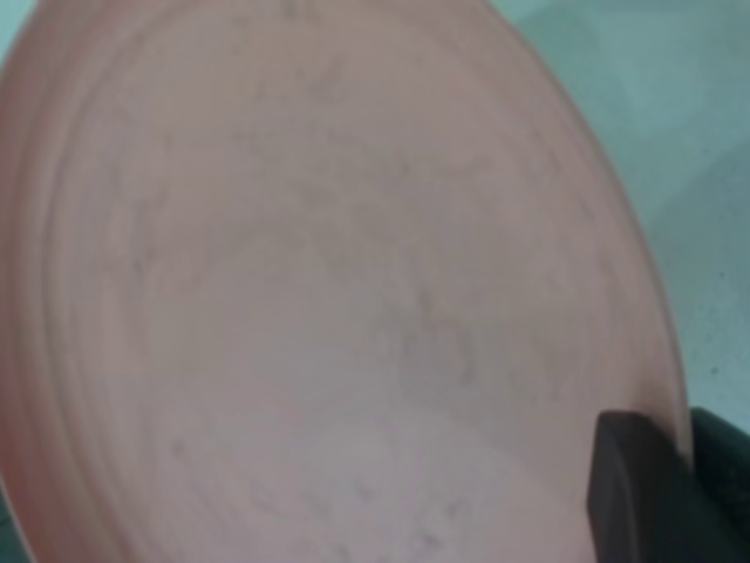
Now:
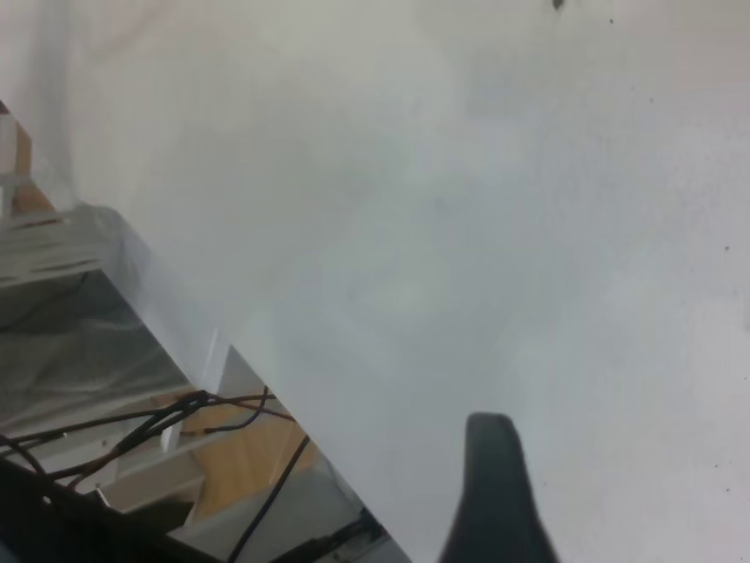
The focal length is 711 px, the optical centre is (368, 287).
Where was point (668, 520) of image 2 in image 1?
out of view
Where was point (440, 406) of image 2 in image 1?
out of view
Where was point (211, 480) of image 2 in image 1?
out of view
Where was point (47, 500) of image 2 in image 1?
out of view
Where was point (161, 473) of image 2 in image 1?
out of view
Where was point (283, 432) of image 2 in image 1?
out of view
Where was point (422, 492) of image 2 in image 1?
out of view
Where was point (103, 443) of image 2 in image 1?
out of view
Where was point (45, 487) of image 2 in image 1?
out of view
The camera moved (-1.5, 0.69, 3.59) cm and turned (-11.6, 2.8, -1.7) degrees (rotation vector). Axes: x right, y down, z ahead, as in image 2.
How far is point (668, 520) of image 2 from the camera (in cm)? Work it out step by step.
Same point in image 1: out of view, so can't triangulate
Depth by eye: about 23.3 cm
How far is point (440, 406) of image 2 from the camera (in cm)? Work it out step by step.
Same point in image 1: out of view, so can't triangulate
Depth by eye: about 29.7 cm
